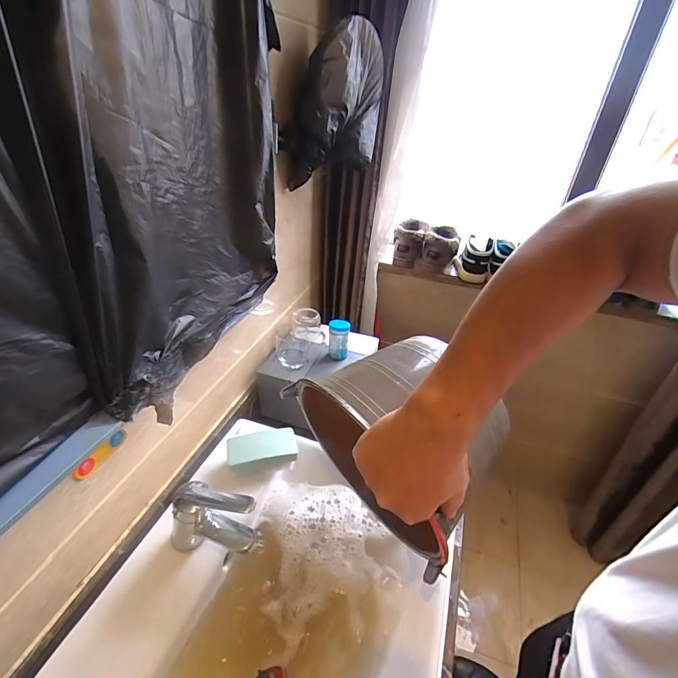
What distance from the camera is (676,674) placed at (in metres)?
0.221

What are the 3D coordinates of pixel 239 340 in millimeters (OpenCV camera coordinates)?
(-241, 4, 914)

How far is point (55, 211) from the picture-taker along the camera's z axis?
35.7 cm

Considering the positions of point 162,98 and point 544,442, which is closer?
point 162,98

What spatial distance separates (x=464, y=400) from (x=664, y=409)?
112.9 cm

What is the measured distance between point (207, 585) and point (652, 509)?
1.407m

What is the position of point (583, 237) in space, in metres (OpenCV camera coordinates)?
(0.205, -0.086, 0.318)

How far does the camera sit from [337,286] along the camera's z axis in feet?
3.671

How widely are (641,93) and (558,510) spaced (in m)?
1.449

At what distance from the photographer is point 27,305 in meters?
0.357

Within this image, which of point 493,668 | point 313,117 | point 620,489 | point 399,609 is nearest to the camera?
point 399,609

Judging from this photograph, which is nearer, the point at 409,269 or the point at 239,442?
the point at 239,442

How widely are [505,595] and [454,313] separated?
0.945 metres

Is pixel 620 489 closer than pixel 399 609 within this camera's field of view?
No

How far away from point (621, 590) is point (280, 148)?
0.829 m

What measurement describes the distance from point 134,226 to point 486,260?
916 millimetres

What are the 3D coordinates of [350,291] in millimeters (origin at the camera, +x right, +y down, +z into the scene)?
(34, -139, 1091)

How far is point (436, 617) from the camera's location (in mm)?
505

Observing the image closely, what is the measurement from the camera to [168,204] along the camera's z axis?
495mm

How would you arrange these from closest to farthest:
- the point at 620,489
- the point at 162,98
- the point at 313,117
the point at 162,98 < the point at 313,117 < the point at 620,489

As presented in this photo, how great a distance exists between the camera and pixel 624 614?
0.899 feet

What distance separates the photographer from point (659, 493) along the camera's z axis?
119.2 centimetres

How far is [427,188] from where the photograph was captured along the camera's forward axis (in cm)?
104.7
